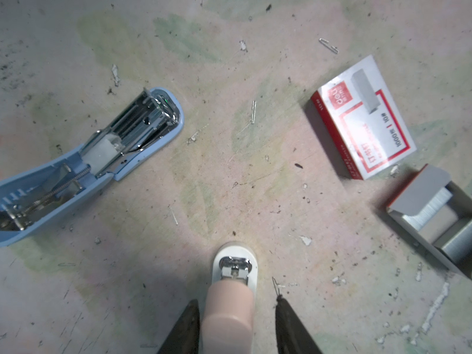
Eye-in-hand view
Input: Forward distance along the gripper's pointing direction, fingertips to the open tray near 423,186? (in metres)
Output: Roughly 0.031 m
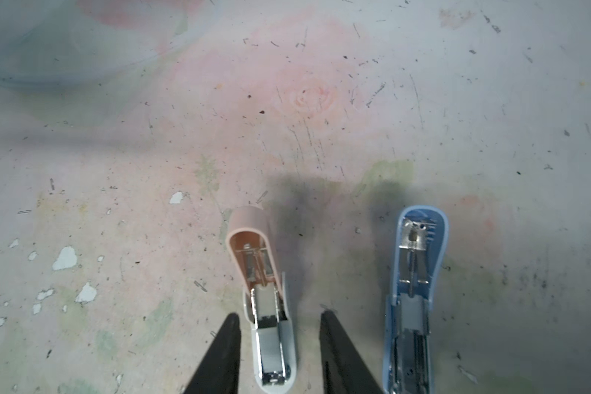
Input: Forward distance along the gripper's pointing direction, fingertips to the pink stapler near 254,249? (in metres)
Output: Roughly 0.045 m
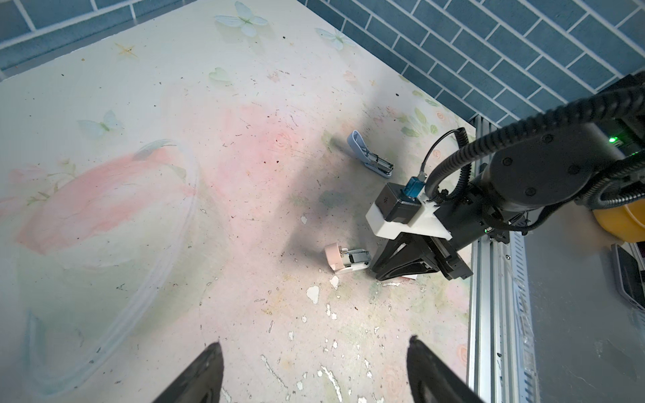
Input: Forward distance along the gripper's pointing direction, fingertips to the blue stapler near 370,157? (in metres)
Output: Roughly 0.357 m
